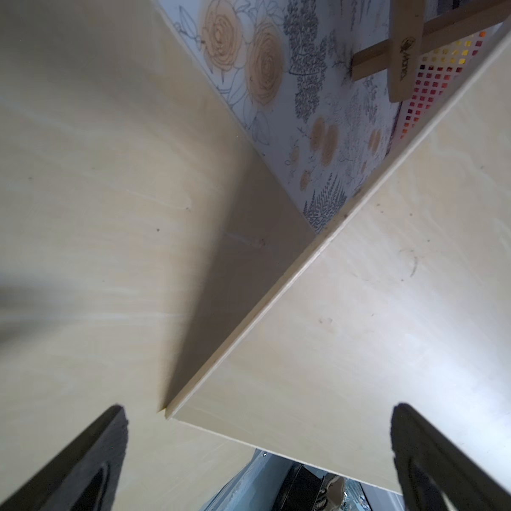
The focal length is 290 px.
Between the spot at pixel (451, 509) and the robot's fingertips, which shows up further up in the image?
the robot's fingertips
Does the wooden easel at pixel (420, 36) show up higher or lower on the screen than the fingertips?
higher
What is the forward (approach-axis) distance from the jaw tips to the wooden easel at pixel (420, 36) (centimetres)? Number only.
21.0
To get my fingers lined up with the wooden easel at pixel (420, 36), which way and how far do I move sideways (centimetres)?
12.9 to the right
